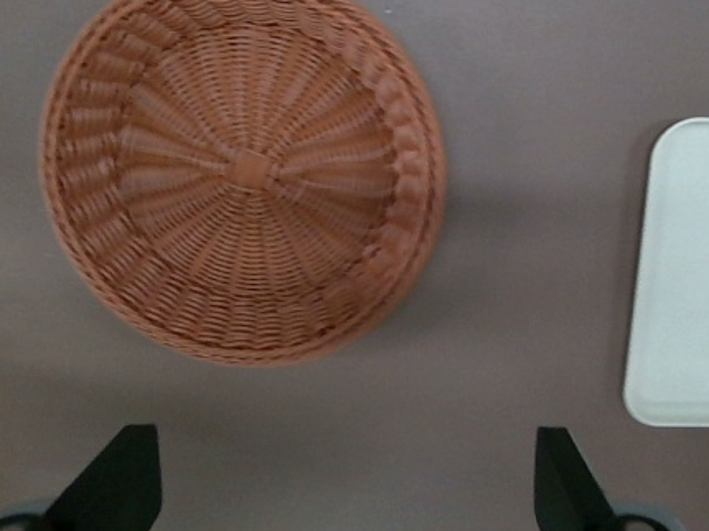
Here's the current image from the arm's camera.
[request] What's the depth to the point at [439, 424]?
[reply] around 57.4 cm
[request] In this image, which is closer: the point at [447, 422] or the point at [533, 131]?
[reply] the point at [533, 131]
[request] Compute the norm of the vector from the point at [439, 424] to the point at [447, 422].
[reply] around 0.7 cm
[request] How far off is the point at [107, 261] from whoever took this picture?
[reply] around 50.9 cm
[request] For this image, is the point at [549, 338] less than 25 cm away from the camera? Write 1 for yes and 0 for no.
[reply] 0
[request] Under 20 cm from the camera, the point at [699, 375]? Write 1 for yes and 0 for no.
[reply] 0
